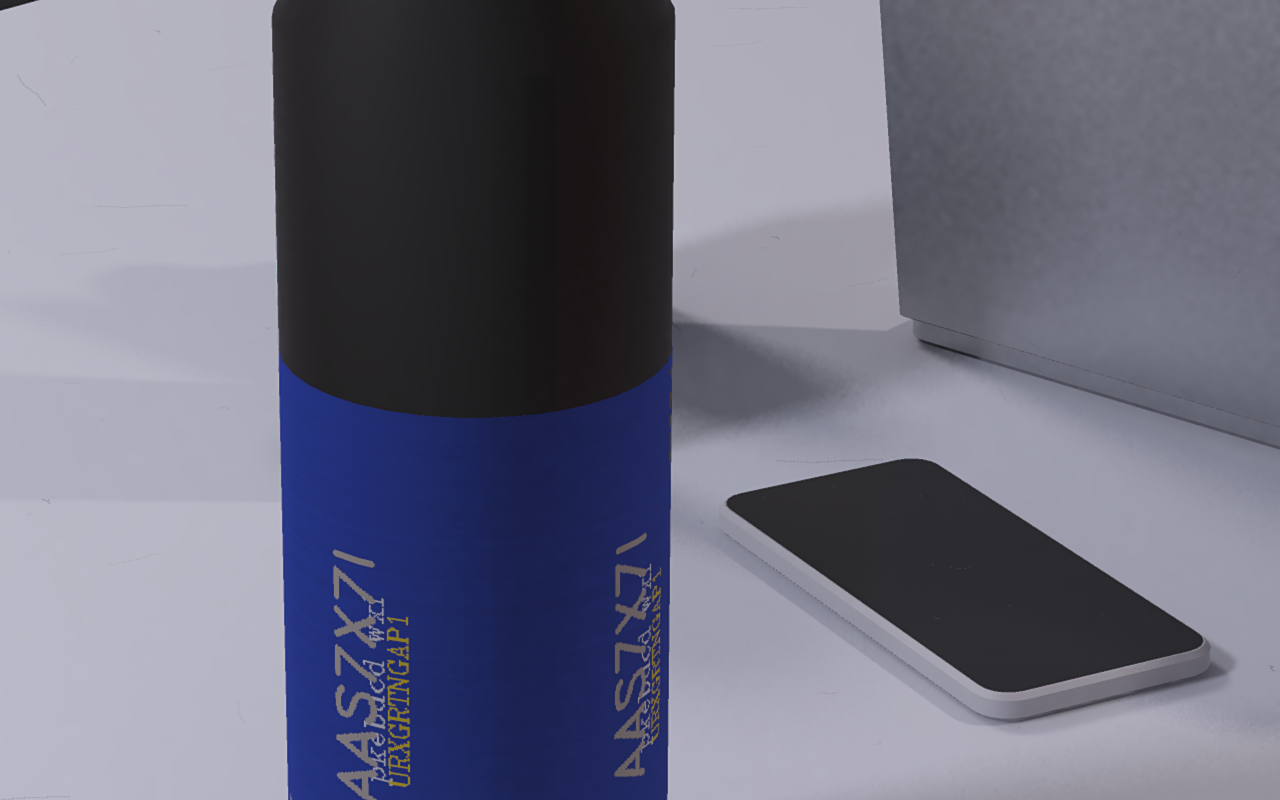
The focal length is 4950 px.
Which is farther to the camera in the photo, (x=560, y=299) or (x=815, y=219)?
(x=815, y=219)

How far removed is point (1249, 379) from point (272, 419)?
11.37 inches

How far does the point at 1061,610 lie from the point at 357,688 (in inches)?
11.40

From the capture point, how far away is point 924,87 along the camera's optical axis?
148.5 cm

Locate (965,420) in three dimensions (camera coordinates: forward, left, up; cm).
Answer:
(147.5, -9.7, -0.6)

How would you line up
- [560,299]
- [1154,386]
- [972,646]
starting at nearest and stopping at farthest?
[560,299]
[972,646]
[1154,386]

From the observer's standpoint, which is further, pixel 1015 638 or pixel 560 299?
pixel 1015 638

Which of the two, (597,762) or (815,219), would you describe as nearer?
(597,762)

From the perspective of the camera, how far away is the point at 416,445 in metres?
1.070

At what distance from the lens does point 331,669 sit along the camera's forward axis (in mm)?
1103

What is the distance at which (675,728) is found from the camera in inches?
50.37

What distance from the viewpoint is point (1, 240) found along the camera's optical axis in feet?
5.287

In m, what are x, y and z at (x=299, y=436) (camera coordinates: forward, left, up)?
(1.092, 0.075, -0.008)

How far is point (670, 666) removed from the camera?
1314 mm

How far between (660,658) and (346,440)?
9.5cm

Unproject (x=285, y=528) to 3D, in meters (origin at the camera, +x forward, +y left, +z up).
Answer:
(1.112, 0.080, -0.029)

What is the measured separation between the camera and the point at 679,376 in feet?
4.940

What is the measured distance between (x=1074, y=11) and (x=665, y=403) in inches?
14.66

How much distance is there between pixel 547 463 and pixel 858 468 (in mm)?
355

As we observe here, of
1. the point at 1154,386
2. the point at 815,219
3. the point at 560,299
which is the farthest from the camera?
the point at 815,219

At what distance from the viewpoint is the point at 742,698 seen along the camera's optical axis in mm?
1296

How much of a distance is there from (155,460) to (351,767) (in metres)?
0.348

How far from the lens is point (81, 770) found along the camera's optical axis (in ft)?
4.115
